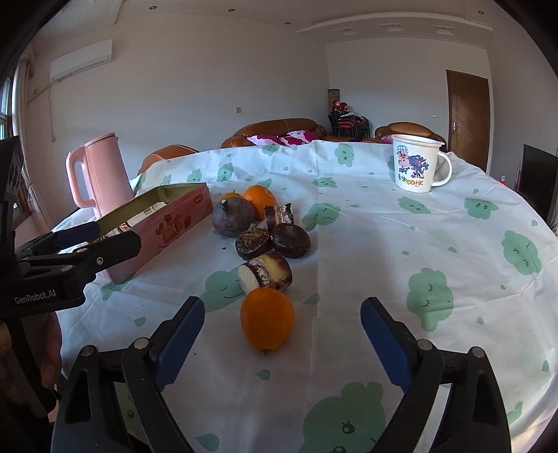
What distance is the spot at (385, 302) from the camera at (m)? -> Around 0.145 metres
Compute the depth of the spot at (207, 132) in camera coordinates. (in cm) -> Around 249.3 centimetres
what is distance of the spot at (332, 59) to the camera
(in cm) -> Around 339.9 centimetres
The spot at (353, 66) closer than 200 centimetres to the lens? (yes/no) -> No
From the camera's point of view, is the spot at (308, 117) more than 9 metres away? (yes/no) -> No
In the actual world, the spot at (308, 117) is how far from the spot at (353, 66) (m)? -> Around 1.695 metres
